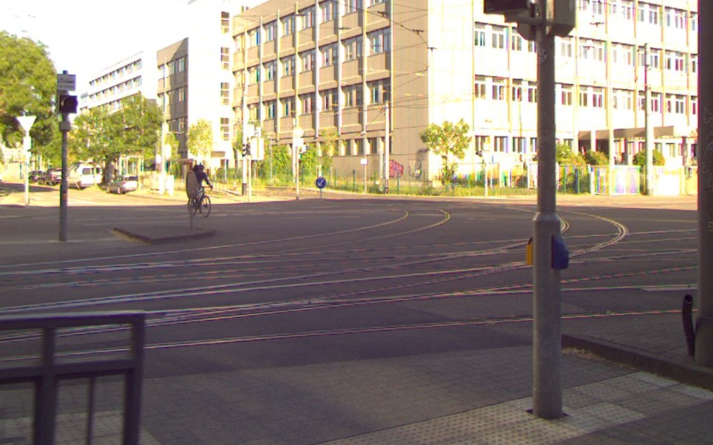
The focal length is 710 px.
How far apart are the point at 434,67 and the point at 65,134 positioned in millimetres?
33669

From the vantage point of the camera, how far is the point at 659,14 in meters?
79.6

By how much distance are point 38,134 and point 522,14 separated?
166ft

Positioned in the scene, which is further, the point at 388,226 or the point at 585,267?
the point at 388,226

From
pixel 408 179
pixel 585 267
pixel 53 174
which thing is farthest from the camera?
pixel 53 174

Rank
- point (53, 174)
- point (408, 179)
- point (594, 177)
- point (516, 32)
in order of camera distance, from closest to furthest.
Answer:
point (516, 32) → point (594, 177) → point (408, 179) → point (53, 174)

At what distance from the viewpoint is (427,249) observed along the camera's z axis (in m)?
13.1

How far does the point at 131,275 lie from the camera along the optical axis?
9.45m

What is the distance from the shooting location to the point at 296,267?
1049 cm

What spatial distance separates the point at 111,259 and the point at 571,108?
183 feet

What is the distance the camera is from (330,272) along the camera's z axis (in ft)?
32.7

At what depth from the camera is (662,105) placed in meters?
81.4

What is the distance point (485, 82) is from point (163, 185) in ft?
105

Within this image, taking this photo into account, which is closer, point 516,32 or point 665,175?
point 516,32

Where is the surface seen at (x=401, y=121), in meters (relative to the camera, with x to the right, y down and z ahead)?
(3.96, -8.75, 63.94)

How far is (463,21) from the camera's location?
63.4m

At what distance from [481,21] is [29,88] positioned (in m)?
40.4

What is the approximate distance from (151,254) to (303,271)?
3398 millimetres

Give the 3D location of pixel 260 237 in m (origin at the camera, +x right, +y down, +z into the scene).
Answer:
(-2.06, 0.31, 15.02)

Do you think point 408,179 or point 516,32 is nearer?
point 516,32

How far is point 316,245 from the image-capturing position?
1353 centimetres

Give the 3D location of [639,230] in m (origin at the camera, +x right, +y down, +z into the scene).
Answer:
(6.64, 0.14, 17.48)

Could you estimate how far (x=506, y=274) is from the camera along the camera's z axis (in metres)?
10.0
